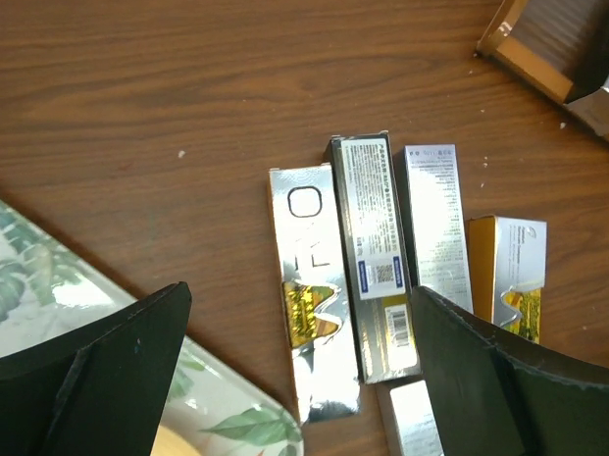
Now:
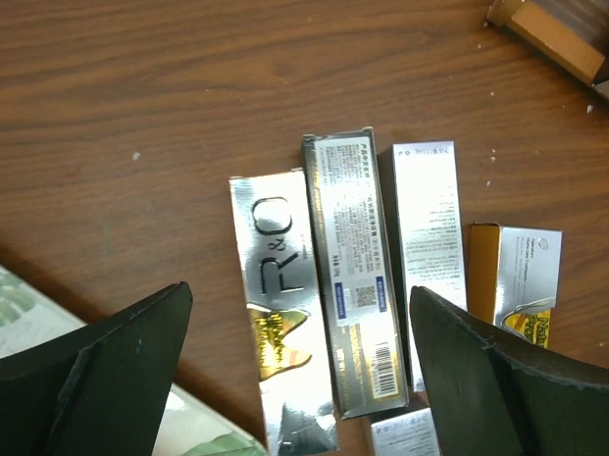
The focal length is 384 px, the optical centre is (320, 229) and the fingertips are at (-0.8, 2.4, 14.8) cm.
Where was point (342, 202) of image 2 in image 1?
[364, 192]
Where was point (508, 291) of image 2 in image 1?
[504, 272]
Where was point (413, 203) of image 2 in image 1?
[422, 195]
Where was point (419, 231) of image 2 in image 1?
[428, 219]
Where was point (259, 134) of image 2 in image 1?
[288, 138]
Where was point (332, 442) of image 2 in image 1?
[356, 406]
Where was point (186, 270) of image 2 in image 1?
[222, 254]
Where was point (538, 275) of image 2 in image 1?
[529, 259]
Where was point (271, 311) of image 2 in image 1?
[302, 285]
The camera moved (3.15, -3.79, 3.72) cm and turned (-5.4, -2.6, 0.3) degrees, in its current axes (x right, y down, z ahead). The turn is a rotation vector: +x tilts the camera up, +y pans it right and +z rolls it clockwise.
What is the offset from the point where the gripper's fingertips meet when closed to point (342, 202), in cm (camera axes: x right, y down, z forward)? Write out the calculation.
Same point in image 1: (364, 192)
Lens distortion: small
With the camera's turn undone = (364, 192) rotated by (5.4, 2.6, -0.3) degrees = (382, 154)
Parallax in y = 154 − 202 = -48 px
Pixels from centre = 154 − 229 = -75 px
Depth = (focal length × move down − pixels from centre × move ahead) / parallax = (384 × (-3.79) − (-75) × 3.72) / (-48) = (-1455.36 − (-279)) / (-48) = -1176.36 / (-48) = 24.5 cm
Right of the camera = (x − centre x) × depth / focal length = (342 − 320) × 24.5 / 384 = 1.4 cm
Down from the camera = (y − centre y) × depth / focal length = (202 − 229) × 24.5 / 384 = -1.7 cm
From the fingertips = (right, down, depth) − fingertips = (1.4, -1.7, 24.5) − (-0.8, 2.4, 14.8) = (2.2, -4.1, 9.7) cm
If I closed now, would that point be between the fingertips? no
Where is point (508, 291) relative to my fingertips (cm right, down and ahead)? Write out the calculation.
Same point in image 1: (504, 272)
Lens distortion: small
With the camera's turn undone = (504, 272) rotated by (5.4, 2.6, -0.3) degrees = (525, 235)
Parallax in y = 235 − 291 = -56 px
Pixels from centre = 235 − 229 = 6 px
Depth = (focal length × move down − pixels from centre × move ahead) / parallax = (384 × (-3.79) − 6 × 3.72) / (-56) = (-1455.36 − 22.32) / (-56) = -1477.68 / (-56) = 26.4 cm
Right of the camera ≈ 13.1 cm
Down from the camera ≈ 4.3 cm
From the fingertips = (right, down, depth) − fingertips = (13.1, 4.3, 26.4) − (-0.8, 2.4, 14.8) = (13.9, 1.9, 11.6) cm
If I closed now, would that point be between the fingertips? no
